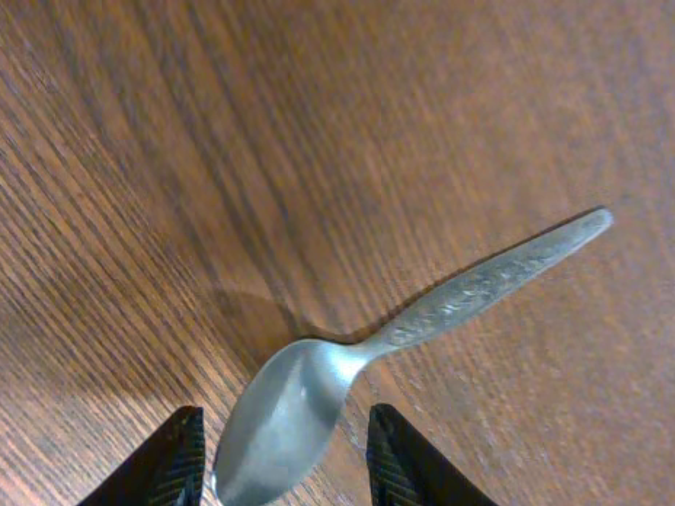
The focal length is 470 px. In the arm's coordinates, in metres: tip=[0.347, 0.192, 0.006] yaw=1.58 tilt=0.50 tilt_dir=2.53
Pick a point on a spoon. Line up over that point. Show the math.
Spoon: pixel (290, 404)
Going straight down, the gripper lands at: (265, 403)
Error right in the picture: about 0.006 m
Error up in the picture: about 0.000 m
Picture right, in the arm's axes = (cos(yaw), sin(yaw)) = (cos(1.58), sin(1.58)) = (-0.009, 1.000)
Picture up, in the arm's axes = (-sin(yaw), cos(yaw)) = (-1.000, -0.009)
Move = error right * picture right + error up * picture up = 0.006 * (-0.009, 1.000) + 0.000 * (-1.000, -0.009) = (0.000, 0.006) m
New position = tip + move = (0.347, 0.192) + (0.000, 0.006) = (0.347, 0.198) m
Distance to move = sqrt(0.000^2 + 0.006^2) = 0.006 m
Lined up to begin with (within 0.02 m)? 0.006 < 0.02, so yes
